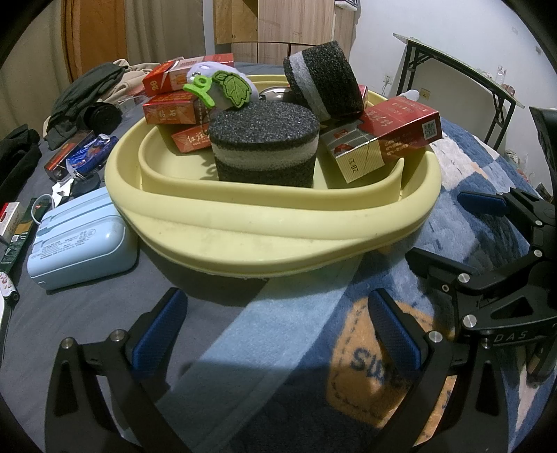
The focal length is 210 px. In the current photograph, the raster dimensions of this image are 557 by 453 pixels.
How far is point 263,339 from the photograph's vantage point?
0.09 meters

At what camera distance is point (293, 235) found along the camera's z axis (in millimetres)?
80

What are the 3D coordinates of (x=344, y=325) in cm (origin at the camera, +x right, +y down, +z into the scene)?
(3.4, 4.7, 9.4)

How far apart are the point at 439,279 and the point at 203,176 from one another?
174 mm

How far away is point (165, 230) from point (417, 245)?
145 mm

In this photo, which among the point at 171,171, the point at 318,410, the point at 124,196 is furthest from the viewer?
the point at 171,171

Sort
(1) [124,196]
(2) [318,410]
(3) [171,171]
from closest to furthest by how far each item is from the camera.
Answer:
(2) [318,410] → (1) [124,196] → (3) [171,171]

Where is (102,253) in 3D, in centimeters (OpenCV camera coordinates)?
(-10.0, 1.4, 9.4)

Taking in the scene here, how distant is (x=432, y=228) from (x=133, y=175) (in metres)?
0.22

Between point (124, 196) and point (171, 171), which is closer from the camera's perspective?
point (124, 196)

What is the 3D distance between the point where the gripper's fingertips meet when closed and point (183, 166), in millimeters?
123

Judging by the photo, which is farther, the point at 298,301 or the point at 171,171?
the point at 171,171

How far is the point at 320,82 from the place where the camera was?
0.12 meters

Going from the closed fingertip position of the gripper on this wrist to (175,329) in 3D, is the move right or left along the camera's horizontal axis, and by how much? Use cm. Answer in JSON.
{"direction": "left", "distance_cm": 4.7}

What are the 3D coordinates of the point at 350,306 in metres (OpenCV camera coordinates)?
(0.038, 0.039, 0.099)

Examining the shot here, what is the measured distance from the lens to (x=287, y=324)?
93 mm

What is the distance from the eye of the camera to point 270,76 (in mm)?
212

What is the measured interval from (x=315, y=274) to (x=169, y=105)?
16.3 cm

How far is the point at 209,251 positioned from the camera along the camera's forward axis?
0.08 metres

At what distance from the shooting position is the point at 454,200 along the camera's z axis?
13.6 cm

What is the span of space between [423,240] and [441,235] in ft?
0.06

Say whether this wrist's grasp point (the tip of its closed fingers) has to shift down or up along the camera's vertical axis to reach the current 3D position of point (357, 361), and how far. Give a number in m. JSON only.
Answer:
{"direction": "down", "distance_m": 0.029}

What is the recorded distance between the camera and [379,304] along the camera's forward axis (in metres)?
0.09

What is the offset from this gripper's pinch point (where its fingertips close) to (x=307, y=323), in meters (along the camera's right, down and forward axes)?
(0.016, 0.010, -0.037)

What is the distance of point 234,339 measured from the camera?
0.09m

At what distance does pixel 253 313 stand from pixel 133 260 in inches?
3.25

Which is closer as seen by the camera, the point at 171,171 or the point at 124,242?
the point at 124,242
